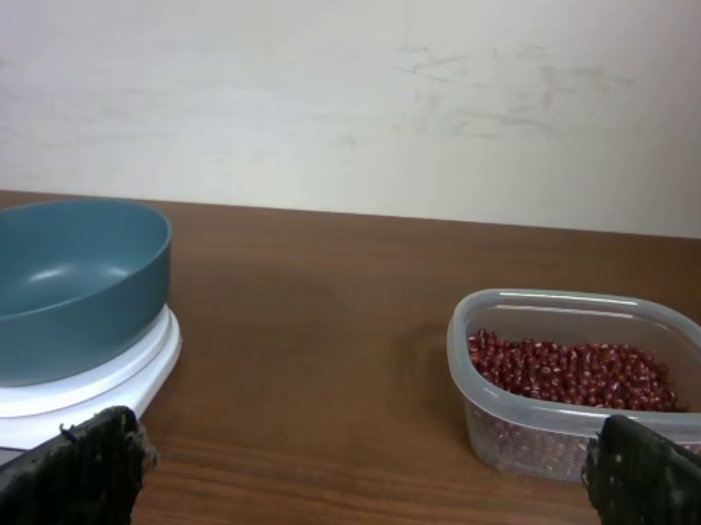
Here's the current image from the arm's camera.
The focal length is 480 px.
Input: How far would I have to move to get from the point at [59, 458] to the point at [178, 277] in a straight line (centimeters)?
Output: The distance is about 43.9 centimeters.
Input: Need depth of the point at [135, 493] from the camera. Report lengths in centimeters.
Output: Looks like 9.6 centimeters.
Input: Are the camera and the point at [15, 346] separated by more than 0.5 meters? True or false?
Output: false
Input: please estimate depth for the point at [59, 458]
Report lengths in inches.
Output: 2.9 inches or so.
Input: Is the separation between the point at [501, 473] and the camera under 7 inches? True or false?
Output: false
